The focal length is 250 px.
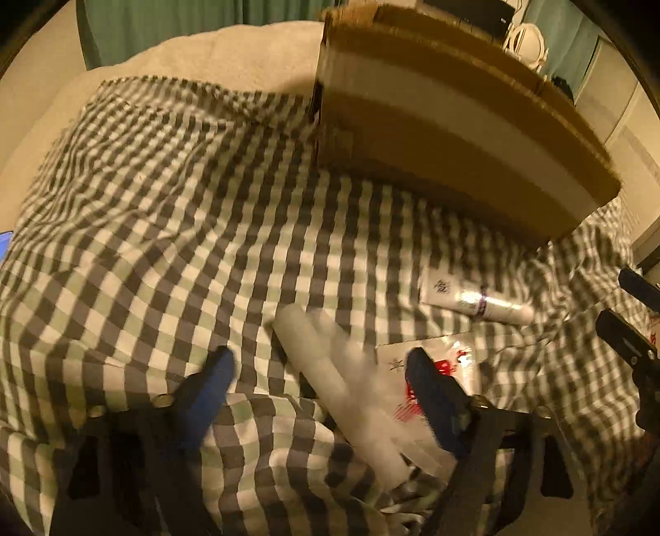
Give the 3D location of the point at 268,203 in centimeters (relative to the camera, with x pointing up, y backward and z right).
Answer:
(5.7, -19.0, -4.5)

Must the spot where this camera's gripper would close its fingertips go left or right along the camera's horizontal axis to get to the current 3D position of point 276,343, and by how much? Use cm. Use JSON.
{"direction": "left", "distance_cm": 3.0}

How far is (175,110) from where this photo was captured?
22.0 cm

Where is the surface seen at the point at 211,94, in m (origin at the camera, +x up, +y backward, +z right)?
(0.229, -0.234, -0.145)

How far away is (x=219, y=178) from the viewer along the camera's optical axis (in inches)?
7.36

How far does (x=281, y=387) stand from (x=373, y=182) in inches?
6.60

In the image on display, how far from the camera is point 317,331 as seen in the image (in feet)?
0.475

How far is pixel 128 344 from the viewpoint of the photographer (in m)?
0.098

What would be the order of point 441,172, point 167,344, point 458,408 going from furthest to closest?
point 441,172 > point 167,344 > point 458,408

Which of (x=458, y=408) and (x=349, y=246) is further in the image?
(x=349, y=246)

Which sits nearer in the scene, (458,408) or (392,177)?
(458,408)

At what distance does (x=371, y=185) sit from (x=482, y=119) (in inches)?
4.27

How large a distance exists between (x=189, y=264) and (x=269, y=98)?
9.00 inches

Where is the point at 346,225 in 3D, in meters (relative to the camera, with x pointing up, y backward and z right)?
(0.038, -0.186, 0.015)

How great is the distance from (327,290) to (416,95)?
0.134 metres

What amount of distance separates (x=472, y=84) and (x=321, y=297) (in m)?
0.159

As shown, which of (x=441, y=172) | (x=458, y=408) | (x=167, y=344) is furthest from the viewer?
(x=441, y=172)

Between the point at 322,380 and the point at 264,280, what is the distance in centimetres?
7.5

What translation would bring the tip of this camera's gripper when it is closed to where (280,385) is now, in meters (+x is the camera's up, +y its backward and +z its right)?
(-0.029, -0.006, -0.026)

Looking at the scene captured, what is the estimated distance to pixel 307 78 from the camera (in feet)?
0.868

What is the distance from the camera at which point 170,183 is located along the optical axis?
176 mm

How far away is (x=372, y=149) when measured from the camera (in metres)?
0.161

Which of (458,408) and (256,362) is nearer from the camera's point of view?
(458,408)

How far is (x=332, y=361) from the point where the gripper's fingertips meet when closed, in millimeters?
15

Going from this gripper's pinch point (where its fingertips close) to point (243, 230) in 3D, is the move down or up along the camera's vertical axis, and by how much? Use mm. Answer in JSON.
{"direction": "up", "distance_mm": 68}

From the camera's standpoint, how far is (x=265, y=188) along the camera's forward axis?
196mm

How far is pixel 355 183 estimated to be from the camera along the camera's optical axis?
0.200 m
